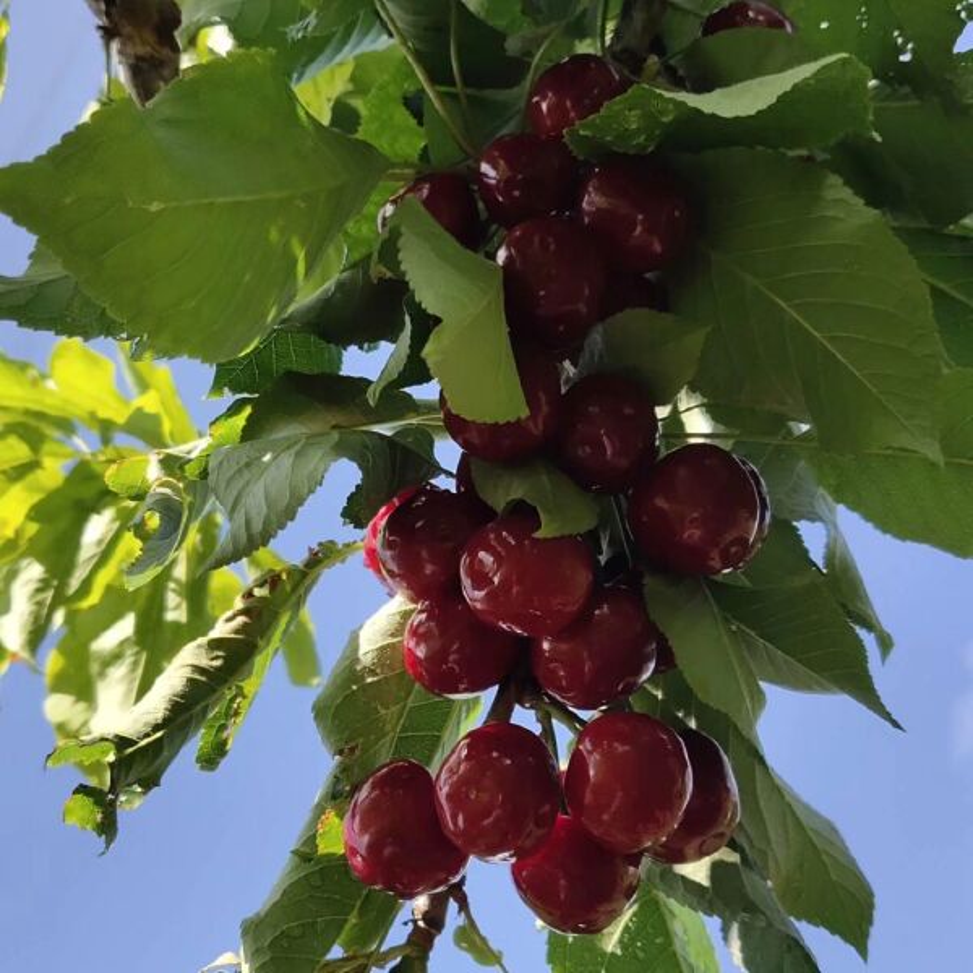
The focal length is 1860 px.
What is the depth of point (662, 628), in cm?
34.0
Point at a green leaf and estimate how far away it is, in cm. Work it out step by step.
Location: (808, 305)
Opposite edges: (701, 156), (931, 454)
Size in pixels = sqrt((931 - 701)^2 + (454 - 156)^2) = 376 px
Physical size: about 6.8 cm
Distance from the camera = focal length * physical size / size in pixels = 1860 * 6.8 / 376 = 33.6 cm
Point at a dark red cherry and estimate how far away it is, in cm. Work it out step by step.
Location: (628, 780)
Opposite edges: (626, 714), (630, 853)
Size in pixels = sqrt((630 - 626)^2 + (853 - 714)^2) = 139 px
Physical size: about 2.6 cm
Distance from the camera = focal length * physical size / size in pixels = 1860 * 2.6 / 139 = 34.8 cm
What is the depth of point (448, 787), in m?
0.35
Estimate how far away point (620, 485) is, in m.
0.35
